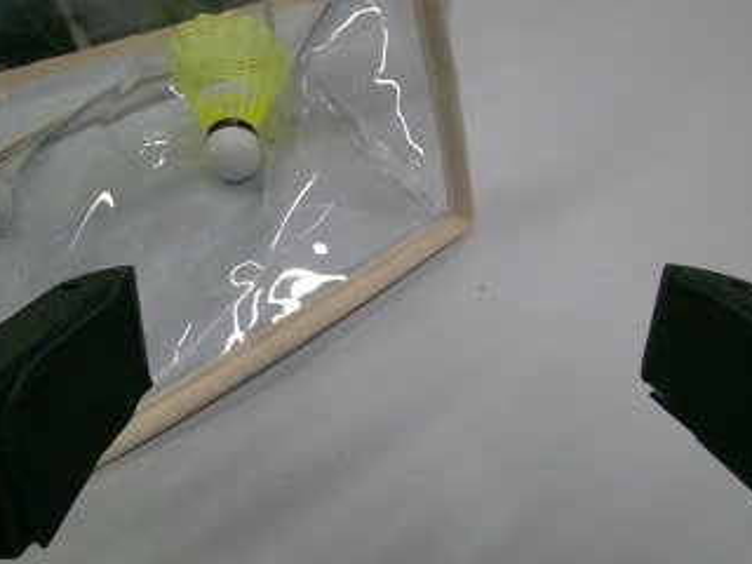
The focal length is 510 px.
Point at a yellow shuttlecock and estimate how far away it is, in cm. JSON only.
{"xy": [226, 50], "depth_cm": 25.6}
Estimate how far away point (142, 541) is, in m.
0.132
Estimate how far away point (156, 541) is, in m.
0.132
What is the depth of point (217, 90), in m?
0.253
